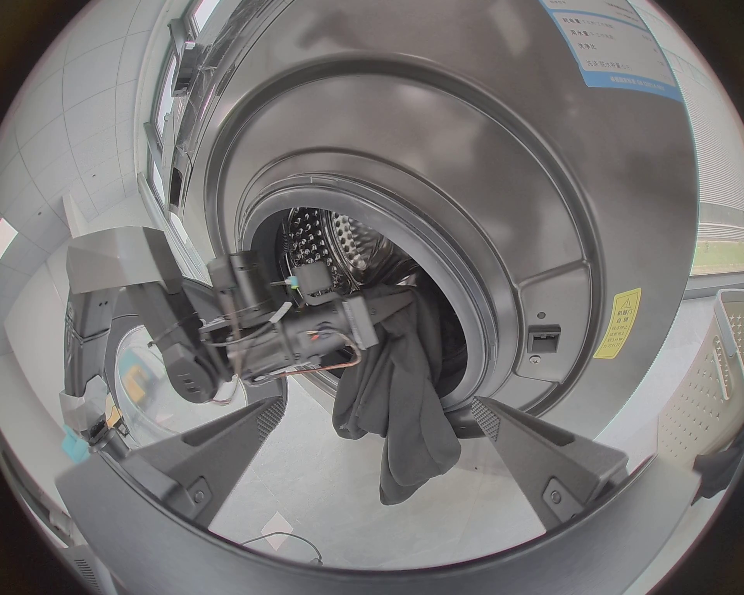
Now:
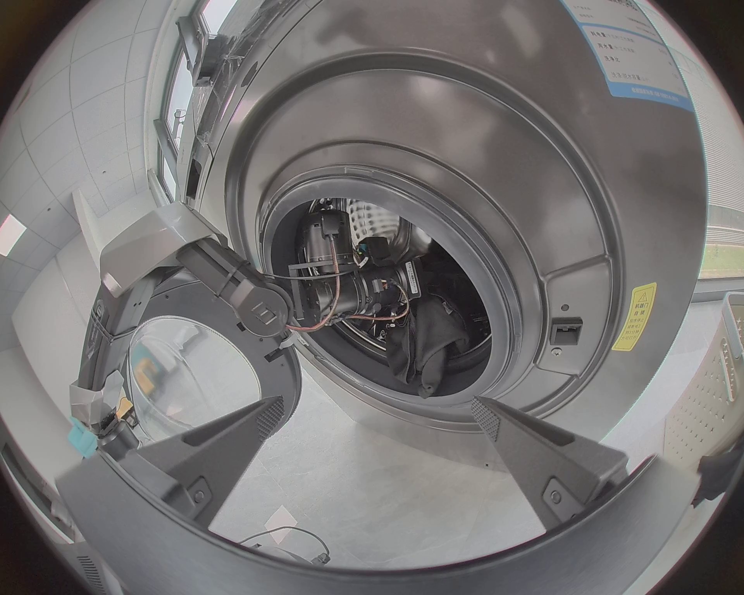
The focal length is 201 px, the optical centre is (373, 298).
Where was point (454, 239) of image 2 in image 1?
[422, 248]
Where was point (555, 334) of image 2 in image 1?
[533, 342]
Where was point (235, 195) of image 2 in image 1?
[214, 201]
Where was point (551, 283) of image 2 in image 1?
[526, 291]
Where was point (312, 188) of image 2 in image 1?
[282, 198]
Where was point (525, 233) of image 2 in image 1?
[495, 240]
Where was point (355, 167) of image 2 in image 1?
[321, 176]
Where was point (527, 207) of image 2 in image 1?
[495, 212]
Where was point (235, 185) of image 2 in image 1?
[214, 192]
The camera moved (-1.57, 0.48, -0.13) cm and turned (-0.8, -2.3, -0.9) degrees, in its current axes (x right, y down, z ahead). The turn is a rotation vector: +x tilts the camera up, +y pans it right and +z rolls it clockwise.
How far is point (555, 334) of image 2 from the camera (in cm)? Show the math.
Same point in image 1: (533, 342)
Lens distortion: too large to triangulate
Depth: about 11.1 cm
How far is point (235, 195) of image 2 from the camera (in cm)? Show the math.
Same point in image 1: (214, 201)
Lens distortion: too large to triangulate
Depth: about 20.0 cm
